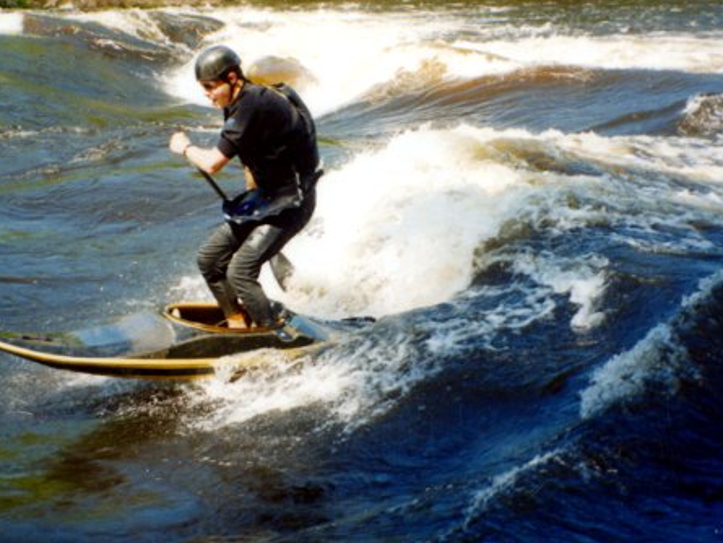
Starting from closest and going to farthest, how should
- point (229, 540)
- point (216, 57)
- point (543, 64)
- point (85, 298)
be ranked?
point (229, 540)
point (216, 57)
point (85, 298)
point (543, 64)

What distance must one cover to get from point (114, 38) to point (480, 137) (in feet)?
46.3

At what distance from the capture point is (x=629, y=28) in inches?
1012

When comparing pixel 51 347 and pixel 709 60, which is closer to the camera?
pixel 51 347

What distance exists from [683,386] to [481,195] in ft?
14.3

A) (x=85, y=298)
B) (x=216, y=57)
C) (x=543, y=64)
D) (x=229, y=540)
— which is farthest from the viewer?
(x=543, y=64)

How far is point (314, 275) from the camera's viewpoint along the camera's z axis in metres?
8.46

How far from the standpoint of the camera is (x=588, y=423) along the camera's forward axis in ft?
15.8

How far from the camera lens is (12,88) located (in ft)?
54.7

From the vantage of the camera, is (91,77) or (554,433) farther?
(91,77)

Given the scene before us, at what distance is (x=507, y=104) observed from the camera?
51.2 feet

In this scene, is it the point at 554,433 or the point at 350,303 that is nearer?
the point at 554,433

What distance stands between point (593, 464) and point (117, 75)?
1768 centimetres

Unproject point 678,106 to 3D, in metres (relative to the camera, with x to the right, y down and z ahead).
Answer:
(5.40, -2.81, 14.05)

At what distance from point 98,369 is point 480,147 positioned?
681 centimetres

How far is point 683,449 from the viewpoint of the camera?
461 centimetres

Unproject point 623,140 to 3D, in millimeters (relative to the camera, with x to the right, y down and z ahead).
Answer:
(3943, -1970, 12475)

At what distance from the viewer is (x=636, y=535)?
3924 mm

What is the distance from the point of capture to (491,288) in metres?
7.13

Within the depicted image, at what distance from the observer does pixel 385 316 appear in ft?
22.6

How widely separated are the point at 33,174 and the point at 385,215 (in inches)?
212

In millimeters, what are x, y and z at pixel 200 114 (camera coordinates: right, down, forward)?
(-3266, -3191, 17125)

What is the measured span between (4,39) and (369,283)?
631 inches
